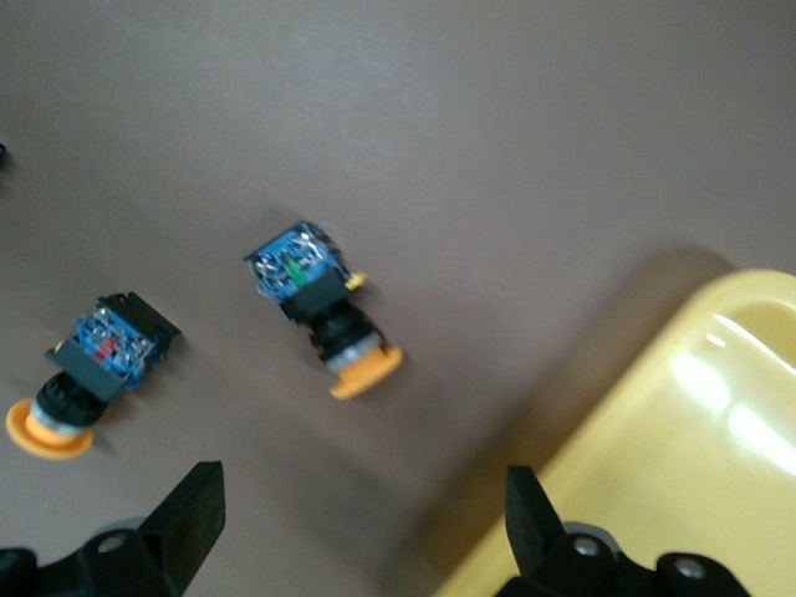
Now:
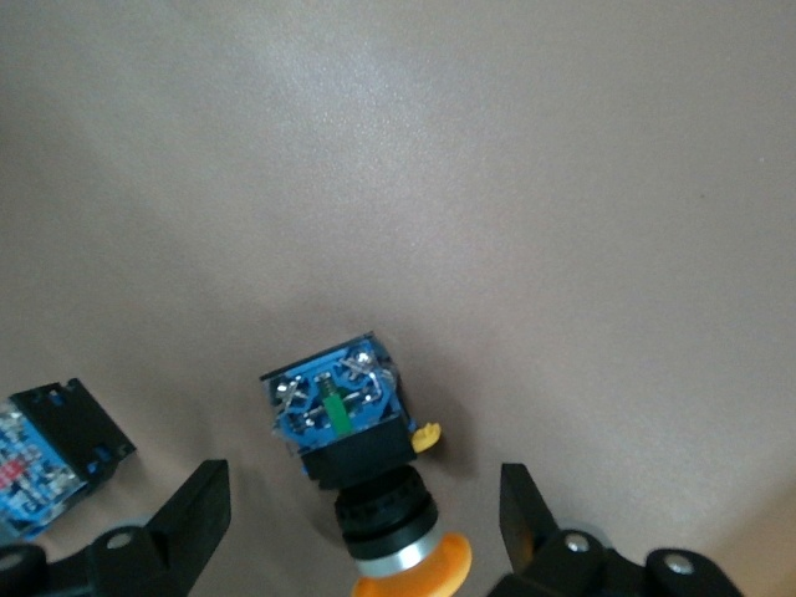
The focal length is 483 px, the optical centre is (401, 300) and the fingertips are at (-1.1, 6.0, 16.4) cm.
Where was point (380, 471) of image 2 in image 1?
[327, 304]
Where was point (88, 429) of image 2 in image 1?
[148, 318]
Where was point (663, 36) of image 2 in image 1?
out of view
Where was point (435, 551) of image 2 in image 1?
[374, 351]
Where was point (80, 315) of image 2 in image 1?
[125, 249]
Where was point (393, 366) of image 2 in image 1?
[331, 242]
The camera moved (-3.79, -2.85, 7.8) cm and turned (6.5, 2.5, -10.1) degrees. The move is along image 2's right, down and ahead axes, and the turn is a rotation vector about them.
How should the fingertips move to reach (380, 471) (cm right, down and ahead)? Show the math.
Match in image 1: (327, 304)
Lens distortion: small
Corrected for the turn = (327, 304) rotated by (-6.5, -2.5, 10.1) degrees = (300, 344)
Parallax in y = 344 - 471 = -127 px
Pixels from centre = 344 - 300 = 44 px
Depth = (focal length * move down - pixels from centre * move ahead) / parallax = (483 * (-2.85) - 44 * 7.8) / (-127) = (-1376.55 - 343.2) / (-127) = -1719.75 / (-127) = 13.5 cm
Right of the camera = (x - centre x) * depth / focal length = (380 - 401) * 13.5 / 483 = -0.6 cm
Down from the camera = (y - centre y) * depth / focal length = (471 - 300) * 13.5 / 483 = 4.8 cm
From the fingertips = (right, down, depth) - fingertips = (-0.6, 4.8, 13.5) - (-1.1, 6.0, 16.4) = (0.5, -1.2, -2.9) cm
Would the fingertips close on that exact spot? maybe
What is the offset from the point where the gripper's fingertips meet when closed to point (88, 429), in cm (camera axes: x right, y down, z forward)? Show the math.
Match in image 1: (148, 318)
Lens distortion: small
Corrected for the turn = (148, 318) rotated by (-6.5, -2.5, 10.1) degrees = (115, 326)
Parallax in y = 326 - 429 = -103 px
Pixels from centre = 326 - 300 = 26 px
Depth = (focal length * move down - pixels from centre * move ahead) / parallax = (483 * (-2.85) - 26 * 7.8) / (-103) = (-1376.55 - 202.8) / (-103) = -1579.35 / (-103) = 15.3 cm
Right of the camera = (x - centre x) * depth / focal length = (88 - 401) * 15.3 / 483 = -9.9 cm
Down from the camera = (y - centre y) * depth / focal length = (429 - 300) * 15.3 / 483 = 4.1 cm
From the fingertips = (right, down, depth) - fingertips = (-9.9, 4.1, 15.3) - (-1.1, 6.0, 16.4) = (-8.8, -1.9, -1.1) cm
Would the fingertips close on that exact spot? no
